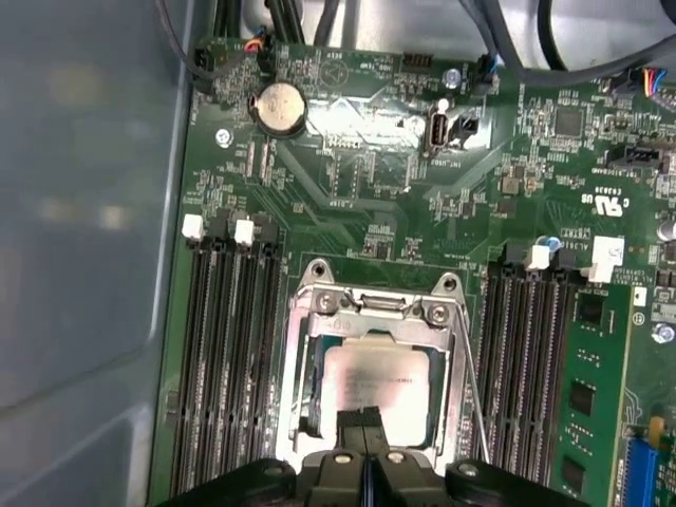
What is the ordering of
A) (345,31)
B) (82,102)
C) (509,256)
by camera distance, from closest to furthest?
(82,102) < (509,256) < (345,31)

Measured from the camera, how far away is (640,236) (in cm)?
17.7

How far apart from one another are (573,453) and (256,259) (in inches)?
5.77

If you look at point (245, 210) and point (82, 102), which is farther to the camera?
point (245, 210)

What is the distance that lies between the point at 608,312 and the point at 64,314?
17.9 centimetres

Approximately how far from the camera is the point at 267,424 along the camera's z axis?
176 mm

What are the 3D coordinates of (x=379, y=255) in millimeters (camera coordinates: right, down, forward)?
(19, -1, 178)

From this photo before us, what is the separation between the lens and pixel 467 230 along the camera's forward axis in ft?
0.584

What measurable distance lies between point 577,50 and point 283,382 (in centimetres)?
20.0

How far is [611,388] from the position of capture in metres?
0.148

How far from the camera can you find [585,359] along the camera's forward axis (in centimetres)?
16.0

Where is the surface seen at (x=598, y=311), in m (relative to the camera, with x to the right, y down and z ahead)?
(0.099, 0.020, 0.157)

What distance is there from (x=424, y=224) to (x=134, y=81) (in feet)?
0.395

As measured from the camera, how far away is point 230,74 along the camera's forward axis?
180 millimetres

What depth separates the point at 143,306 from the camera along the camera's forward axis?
0.532 ft

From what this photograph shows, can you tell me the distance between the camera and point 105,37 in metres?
0.120

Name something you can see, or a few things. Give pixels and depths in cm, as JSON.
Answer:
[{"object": "silvery cpu cover", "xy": [372, 393], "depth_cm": 16.9}]

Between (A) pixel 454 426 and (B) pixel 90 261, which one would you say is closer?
(B) pixel 90 261
